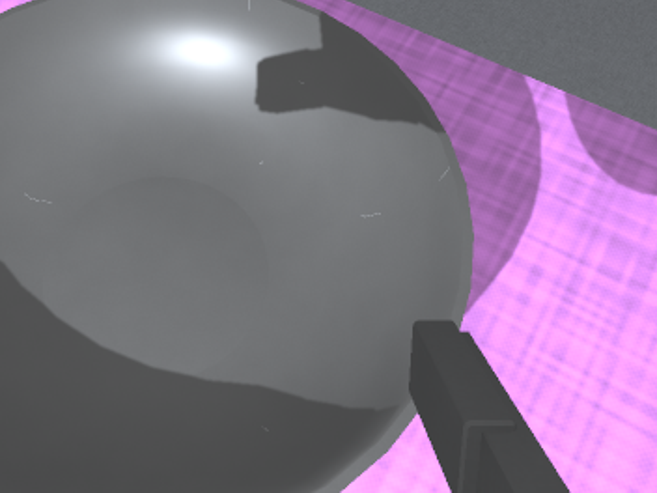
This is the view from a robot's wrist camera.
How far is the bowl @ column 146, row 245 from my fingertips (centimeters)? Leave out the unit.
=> 13.7
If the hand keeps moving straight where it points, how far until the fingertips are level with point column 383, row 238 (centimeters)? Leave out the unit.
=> 11.4
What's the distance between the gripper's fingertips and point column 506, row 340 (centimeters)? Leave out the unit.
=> 15.6
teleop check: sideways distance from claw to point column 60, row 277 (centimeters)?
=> 4.7 left
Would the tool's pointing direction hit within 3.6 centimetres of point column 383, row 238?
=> No
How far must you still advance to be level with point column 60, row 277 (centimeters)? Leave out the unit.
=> 12.4
